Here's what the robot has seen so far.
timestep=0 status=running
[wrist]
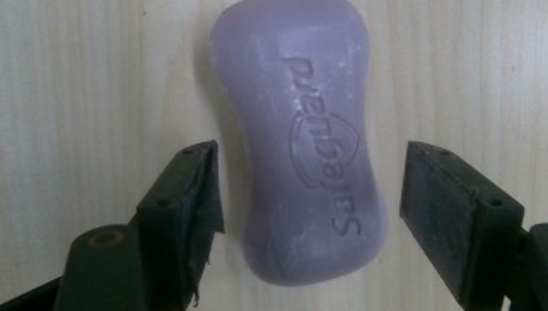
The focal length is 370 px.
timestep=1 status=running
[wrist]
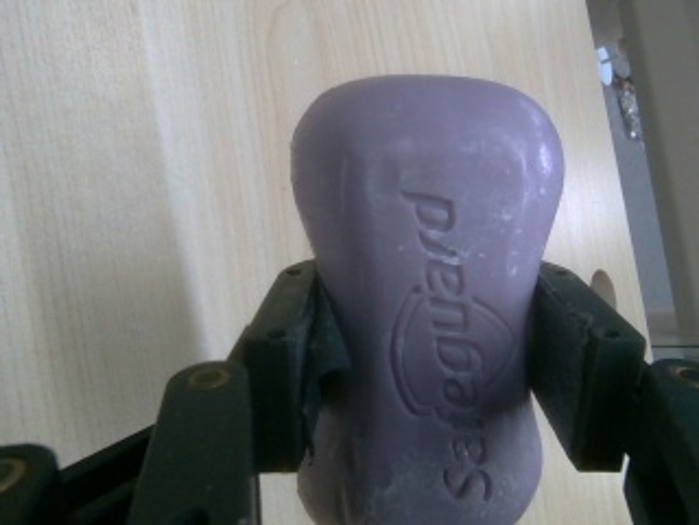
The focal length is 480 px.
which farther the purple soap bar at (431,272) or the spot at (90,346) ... The spot at (90,346)
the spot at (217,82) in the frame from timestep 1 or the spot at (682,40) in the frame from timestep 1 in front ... The spot at (217,82) in the frame from timestep 1
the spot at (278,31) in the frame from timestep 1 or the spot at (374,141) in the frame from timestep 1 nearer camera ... The spot at (374,141) in the frame from timestep 1
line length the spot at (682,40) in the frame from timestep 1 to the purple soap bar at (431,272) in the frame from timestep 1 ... 1.698 m
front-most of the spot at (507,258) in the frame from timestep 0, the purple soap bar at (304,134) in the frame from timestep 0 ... The spot at (507,258) in the frame from timestep 0
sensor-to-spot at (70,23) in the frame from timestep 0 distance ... 0.117 m
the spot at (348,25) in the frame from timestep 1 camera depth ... 0.231 m
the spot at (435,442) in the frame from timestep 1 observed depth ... 0.075 m
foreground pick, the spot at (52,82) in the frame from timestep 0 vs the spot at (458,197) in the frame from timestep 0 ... The spot at (458,197) in the frame from timestep 0
